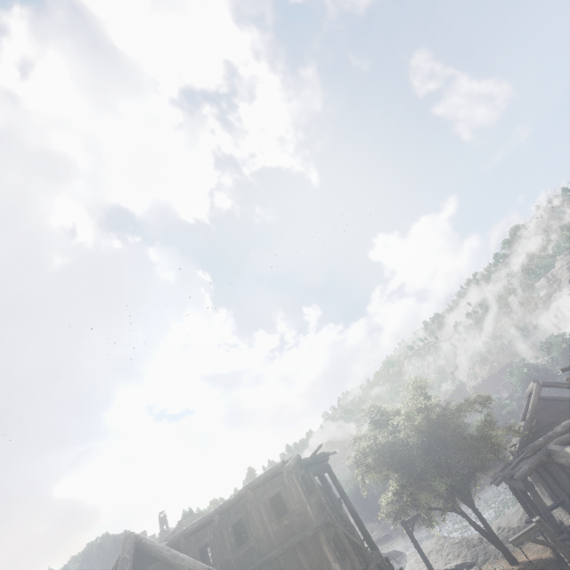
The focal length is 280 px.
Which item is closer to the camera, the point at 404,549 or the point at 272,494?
the point at 272,494

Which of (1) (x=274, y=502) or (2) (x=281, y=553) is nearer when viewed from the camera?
(2) (x=281, y=553)

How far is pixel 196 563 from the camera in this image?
981 cm

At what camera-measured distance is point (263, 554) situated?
43.3ft

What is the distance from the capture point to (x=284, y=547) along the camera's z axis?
12.9 m

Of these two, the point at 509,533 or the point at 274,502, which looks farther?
the point at 509,533

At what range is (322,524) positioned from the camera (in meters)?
12.9

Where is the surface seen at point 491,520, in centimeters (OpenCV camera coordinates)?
(2729, 3118, 3772)

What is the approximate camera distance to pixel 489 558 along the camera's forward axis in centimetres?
2309

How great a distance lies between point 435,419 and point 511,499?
106 feet

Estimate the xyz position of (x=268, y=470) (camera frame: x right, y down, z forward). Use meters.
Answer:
(-0.85, 9.61, 14.74)

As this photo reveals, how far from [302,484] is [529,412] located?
18.6m

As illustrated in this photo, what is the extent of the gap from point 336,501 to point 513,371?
55.0m

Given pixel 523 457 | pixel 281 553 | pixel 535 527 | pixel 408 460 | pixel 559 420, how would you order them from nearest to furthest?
pixel 535 527 → pixel 281 553 → pixel 523 457 → pixel 408 460 → pixel 559 420

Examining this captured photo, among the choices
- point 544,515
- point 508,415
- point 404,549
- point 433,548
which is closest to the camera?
point 544,515

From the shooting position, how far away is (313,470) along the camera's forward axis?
16406 mm

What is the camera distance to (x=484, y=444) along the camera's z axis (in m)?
20.9

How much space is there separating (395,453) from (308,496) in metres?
11.0

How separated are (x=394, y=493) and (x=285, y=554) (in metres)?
14.9

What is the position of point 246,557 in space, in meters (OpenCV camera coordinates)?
(-1.82, 12.85, 13.41)

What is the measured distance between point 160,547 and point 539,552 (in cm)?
2556

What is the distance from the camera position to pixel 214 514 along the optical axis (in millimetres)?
14773

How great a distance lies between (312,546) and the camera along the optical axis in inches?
498
